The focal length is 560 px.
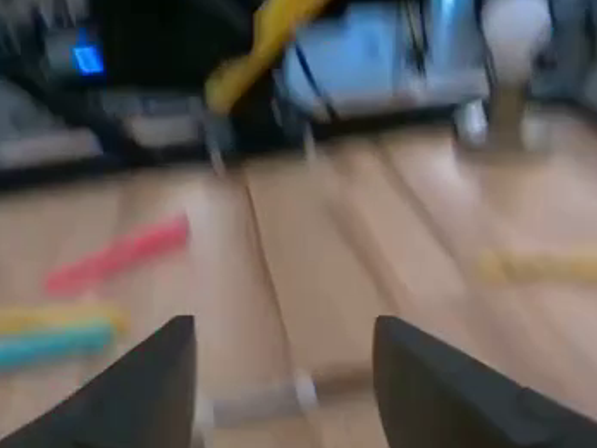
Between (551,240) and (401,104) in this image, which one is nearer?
(551,240)

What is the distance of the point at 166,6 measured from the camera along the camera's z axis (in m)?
0.205

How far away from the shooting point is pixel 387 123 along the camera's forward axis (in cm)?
67.8

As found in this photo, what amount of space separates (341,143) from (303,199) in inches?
5.49

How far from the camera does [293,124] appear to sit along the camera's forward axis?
0.657 meters

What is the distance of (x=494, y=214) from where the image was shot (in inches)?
19.36

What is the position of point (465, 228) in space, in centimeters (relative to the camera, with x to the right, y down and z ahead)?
(13.5, 0.4, 47.5)

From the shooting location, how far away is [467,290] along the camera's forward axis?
0.402m

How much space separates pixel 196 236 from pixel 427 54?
937 mm

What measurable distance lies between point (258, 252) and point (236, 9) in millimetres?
295

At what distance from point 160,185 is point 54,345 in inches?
10.52

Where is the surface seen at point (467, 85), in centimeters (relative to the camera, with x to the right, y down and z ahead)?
(21.3, -17.6, 74.8)

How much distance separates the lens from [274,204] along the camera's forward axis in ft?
1.765

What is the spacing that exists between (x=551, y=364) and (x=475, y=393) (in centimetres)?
29.1

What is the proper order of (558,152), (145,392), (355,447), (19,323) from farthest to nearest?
(558,152), (19,323), (355,447), (145,392)

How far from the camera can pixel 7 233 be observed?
52.8cm

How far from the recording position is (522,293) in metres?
0.395

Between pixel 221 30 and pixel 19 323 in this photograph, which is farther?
pixel 19 323

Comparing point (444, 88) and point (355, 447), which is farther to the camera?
point (444, 88)

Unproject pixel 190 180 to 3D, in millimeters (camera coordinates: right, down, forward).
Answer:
(-119, -47, 602)

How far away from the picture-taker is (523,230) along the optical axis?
46.6cm

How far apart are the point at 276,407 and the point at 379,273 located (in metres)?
0.150

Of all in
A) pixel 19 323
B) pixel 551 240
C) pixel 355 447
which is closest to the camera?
pixel 355 447
